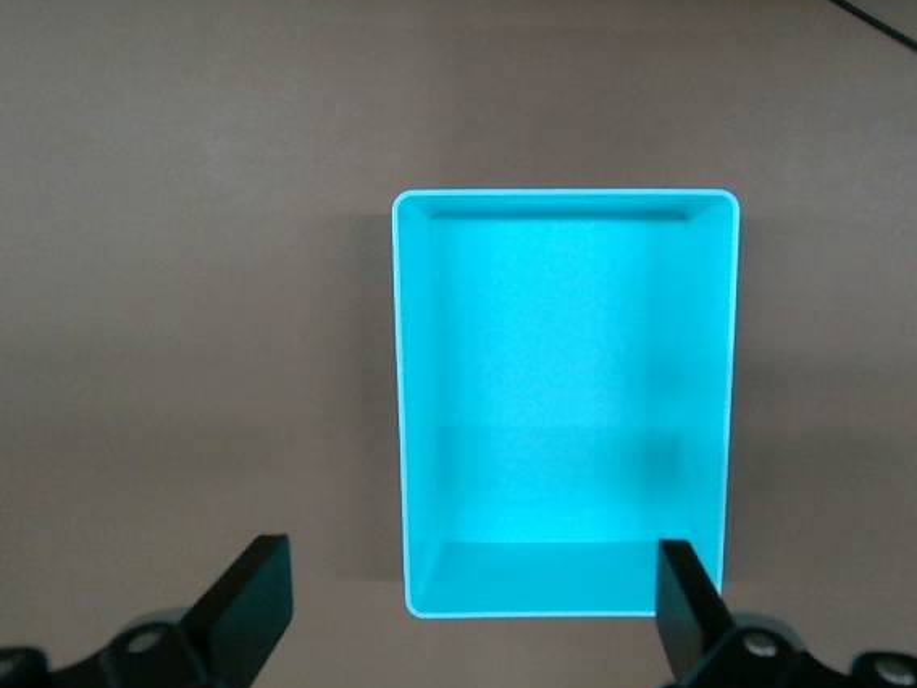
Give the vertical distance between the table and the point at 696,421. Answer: 28mm
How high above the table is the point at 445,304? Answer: 0mm
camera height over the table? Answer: 525mm
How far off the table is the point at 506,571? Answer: 39mm
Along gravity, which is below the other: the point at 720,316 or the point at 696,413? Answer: the point at 696,413
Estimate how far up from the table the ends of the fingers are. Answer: 371mm
